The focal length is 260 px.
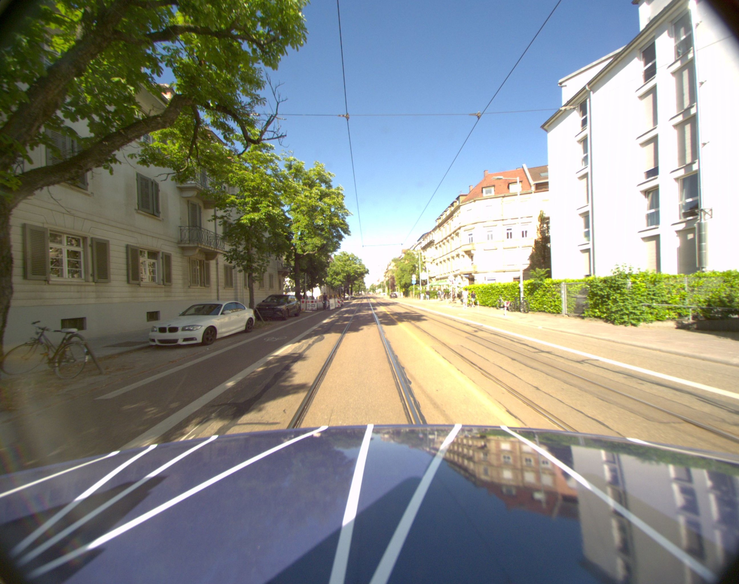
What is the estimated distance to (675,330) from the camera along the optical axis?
9.22 meters

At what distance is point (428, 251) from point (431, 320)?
5576 cm

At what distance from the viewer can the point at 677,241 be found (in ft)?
43.6

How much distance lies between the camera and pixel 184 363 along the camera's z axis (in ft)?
22.4

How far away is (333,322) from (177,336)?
7748mm

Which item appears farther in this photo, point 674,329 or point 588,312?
point 588,312

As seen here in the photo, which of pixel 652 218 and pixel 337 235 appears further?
pixel 337 235

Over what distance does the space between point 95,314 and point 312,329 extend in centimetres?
799

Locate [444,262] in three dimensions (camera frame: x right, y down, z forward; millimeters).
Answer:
(15050, -6614, 52933)

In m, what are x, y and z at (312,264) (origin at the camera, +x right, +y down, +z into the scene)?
(-6.36, -3.36, 28.42)

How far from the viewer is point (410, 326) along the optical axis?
451 inches

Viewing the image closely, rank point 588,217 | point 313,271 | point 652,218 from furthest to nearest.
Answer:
1. point 313,271
2. point 588,217
3. point 652,218

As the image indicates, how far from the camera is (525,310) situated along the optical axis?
16062 millimetres

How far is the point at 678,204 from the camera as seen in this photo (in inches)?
522

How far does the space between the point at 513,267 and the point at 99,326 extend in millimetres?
42757

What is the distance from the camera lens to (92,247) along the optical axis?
9.61 meters

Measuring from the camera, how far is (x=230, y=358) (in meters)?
7.19

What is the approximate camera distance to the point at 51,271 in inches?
338

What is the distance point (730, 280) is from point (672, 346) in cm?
673

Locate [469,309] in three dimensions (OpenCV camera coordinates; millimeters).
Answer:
(7555, 1108, 19862)

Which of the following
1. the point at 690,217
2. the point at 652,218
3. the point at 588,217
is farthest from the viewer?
the point at 588,217

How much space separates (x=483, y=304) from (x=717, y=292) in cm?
1314

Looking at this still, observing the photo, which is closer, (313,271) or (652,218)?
(652,218)
